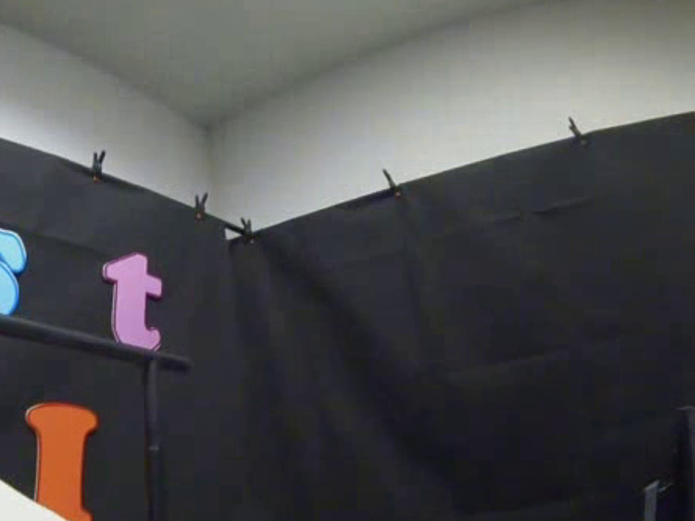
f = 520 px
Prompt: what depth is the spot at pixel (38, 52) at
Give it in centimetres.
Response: The depth is 229.3 centimetres.

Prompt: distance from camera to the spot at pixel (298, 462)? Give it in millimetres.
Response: It's roughly 1269 millimetres from the lens.

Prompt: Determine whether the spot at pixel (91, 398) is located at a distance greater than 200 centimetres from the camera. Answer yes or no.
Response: No

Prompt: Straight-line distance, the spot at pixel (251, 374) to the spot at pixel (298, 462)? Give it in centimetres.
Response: About 35.4 centimetres apart.

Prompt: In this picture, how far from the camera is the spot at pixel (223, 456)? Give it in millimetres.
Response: That's 1255 millimetres.

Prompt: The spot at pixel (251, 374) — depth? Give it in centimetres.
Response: Approximately 147.8 centimetres.

